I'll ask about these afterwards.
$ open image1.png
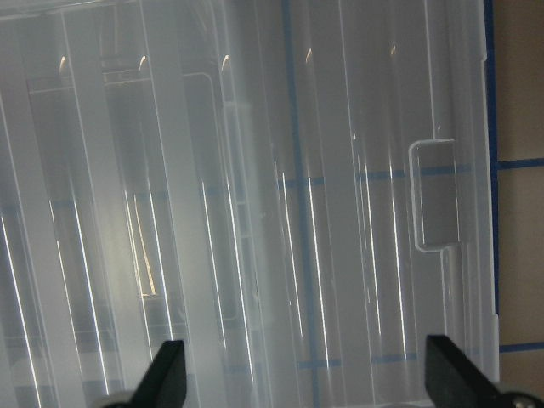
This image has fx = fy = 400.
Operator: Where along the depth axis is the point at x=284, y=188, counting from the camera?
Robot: 49.1 cm
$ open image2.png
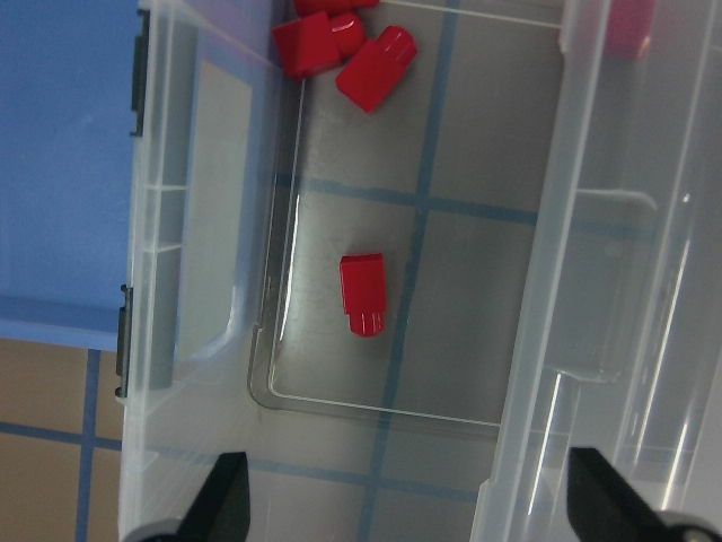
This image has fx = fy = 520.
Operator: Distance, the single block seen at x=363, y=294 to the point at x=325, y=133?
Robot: 12.1 cm
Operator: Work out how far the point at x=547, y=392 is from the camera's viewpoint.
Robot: 41.7 cm
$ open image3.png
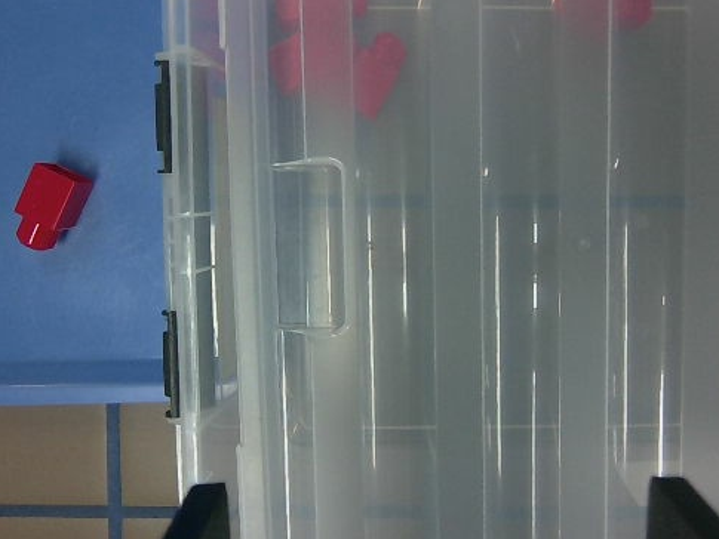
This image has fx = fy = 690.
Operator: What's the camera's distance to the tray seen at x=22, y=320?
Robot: 50.5 cm
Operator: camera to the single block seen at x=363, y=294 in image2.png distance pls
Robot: 37.1 cm
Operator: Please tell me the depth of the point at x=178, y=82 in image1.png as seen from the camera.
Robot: 47.1 cm
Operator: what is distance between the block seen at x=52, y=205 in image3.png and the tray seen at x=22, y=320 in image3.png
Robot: 9.5 cm
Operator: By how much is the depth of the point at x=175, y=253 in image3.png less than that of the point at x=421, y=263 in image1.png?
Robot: 18.8 cm
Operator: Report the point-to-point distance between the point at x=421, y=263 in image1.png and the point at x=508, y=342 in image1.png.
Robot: 16.0 cm
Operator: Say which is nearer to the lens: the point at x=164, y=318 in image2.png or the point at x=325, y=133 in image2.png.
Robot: the point at x=164, y=318 in image2.png
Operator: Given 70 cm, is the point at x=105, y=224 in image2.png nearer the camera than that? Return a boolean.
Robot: true
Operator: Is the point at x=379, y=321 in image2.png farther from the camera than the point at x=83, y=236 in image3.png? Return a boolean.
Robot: false
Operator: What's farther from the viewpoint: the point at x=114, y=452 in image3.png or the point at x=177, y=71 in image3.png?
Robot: the point at x=114, y=452 in image3.png
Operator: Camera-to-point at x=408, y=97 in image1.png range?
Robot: 47.6 cm
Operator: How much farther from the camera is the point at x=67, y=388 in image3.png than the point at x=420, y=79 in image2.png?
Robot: 11.1 cm
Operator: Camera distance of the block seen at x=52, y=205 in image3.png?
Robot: 46.8 cm
